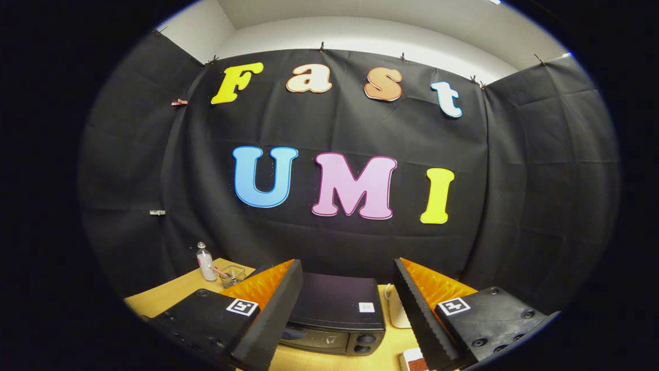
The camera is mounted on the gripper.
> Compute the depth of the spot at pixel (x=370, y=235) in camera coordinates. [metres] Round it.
0.78 m.
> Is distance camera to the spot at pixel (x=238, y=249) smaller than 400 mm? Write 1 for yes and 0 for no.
0
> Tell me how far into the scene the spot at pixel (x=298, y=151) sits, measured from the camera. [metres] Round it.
0.81 m.
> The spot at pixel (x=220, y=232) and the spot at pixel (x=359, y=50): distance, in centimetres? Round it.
140 cm.
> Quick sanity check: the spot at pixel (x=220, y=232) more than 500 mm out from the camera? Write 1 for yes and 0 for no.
1
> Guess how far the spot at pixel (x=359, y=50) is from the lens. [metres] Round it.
0.86 m.
